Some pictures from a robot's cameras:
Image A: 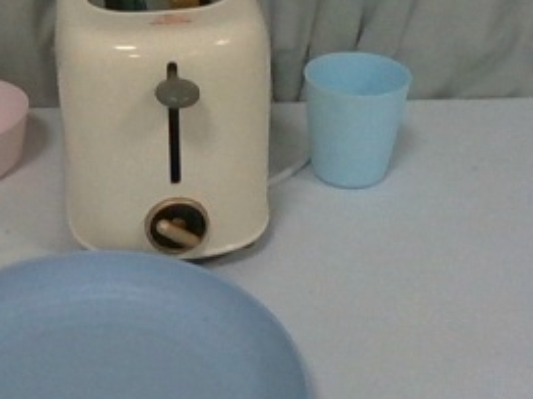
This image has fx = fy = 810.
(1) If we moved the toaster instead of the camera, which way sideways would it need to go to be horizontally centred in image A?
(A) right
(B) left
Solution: A
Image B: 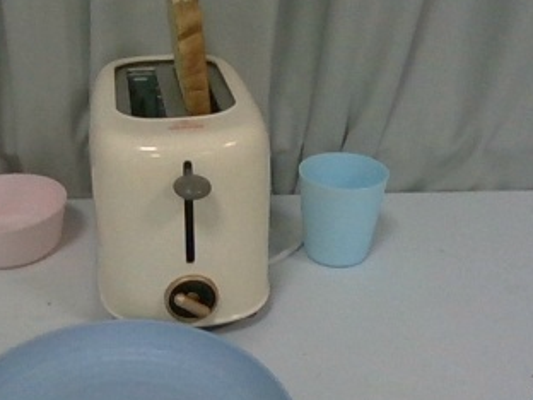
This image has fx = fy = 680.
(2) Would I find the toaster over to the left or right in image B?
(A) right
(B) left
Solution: B
